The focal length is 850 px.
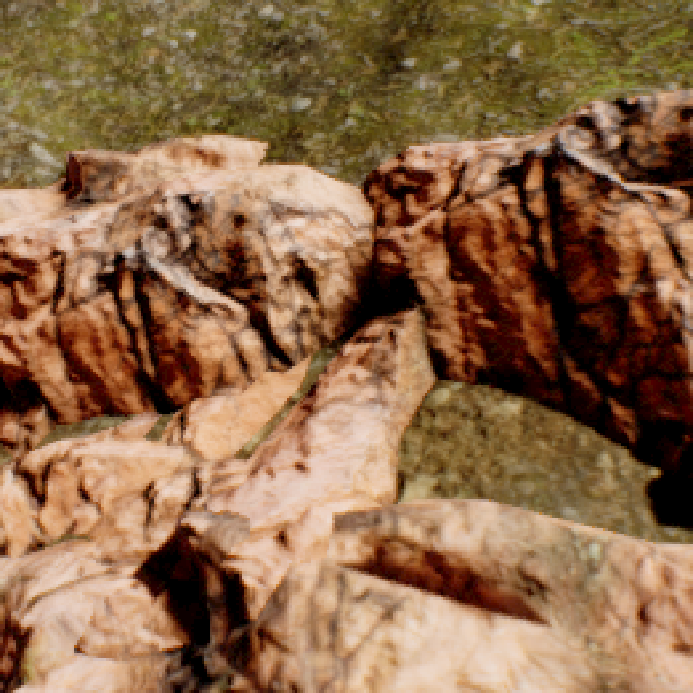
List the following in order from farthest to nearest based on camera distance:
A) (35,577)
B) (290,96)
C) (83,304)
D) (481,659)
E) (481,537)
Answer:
(290,96) → (83,304) → (35,577) → (481,537) → (481,659)

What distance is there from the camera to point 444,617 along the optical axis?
77.3 ft

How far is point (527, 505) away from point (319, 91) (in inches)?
1239

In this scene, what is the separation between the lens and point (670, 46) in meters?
46.6

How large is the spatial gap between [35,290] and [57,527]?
34.3 ft

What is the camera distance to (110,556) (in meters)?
27.8

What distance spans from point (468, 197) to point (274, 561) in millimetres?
15911

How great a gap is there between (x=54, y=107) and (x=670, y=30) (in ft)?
119

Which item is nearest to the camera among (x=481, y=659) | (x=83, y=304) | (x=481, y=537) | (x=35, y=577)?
(x=481, y=659)

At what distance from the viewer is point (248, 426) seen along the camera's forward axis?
31912mm

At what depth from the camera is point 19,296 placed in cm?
3478

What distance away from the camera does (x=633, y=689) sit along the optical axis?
21.7 meters

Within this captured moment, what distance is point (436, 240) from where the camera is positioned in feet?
108

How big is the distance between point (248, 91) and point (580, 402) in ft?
106

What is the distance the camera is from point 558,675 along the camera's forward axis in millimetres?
21983

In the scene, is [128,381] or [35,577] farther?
[128,381]

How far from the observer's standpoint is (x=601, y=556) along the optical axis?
81.2ft

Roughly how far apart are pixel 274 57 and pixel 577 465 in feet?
121

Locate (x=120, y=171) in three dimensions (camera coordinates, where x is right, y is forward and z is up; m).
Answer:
(-12.28, 44.05, 9.52)

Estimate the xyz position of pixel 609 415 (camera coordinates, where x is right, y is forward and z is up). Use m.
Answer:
(7.75, 28.80, -1.97)

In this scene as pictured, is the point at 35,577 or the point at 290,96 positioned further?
the point at 290,96

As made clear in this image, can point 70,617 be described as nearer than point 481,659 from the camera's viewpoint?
No

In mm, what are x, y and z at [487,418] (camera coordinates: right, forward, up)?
(4352, 30105, -2241)
